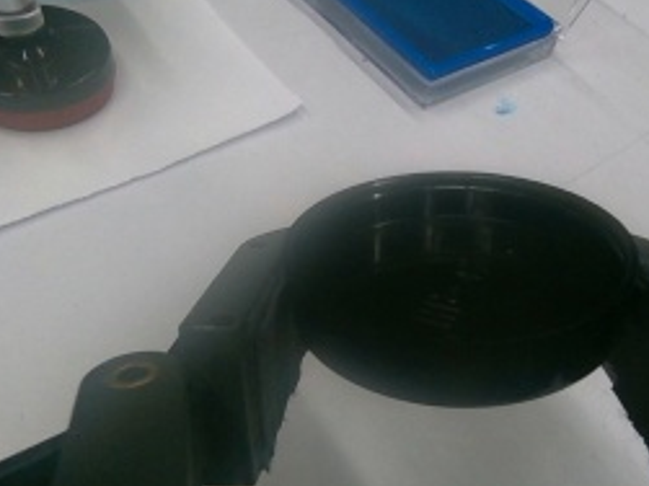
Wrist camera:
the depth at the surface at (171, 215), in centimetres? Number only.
19.3
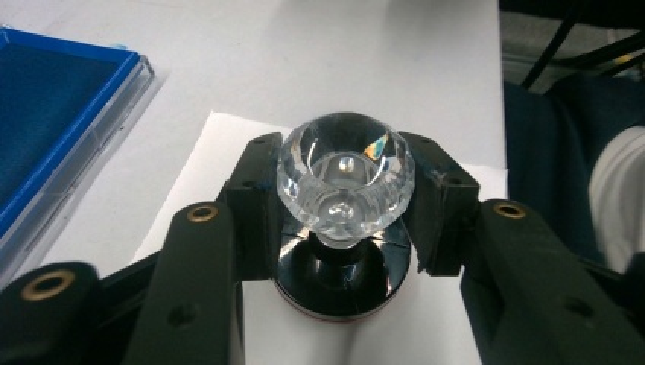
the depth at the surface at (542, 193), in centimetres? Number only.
24.0
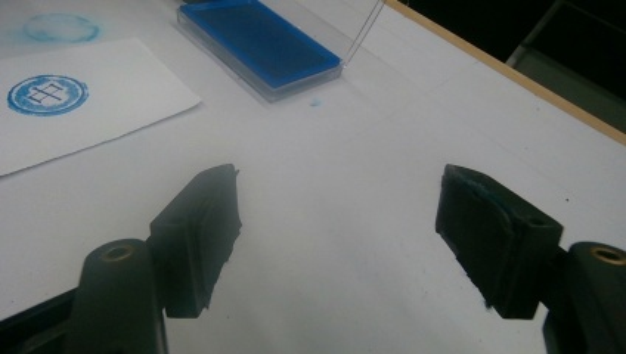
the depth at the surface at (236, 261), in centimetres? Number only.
16.4
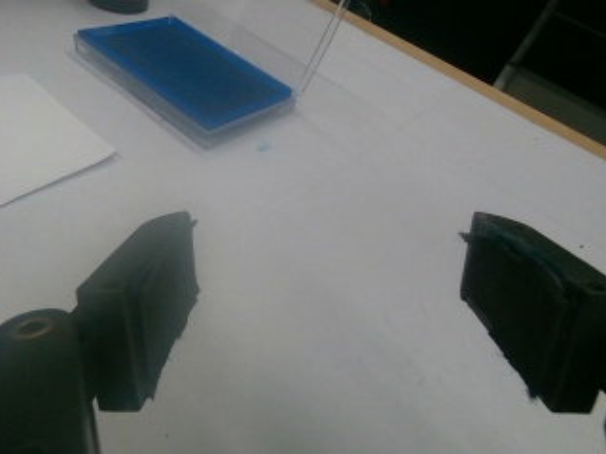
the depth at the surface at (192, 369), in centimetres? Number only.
15.6
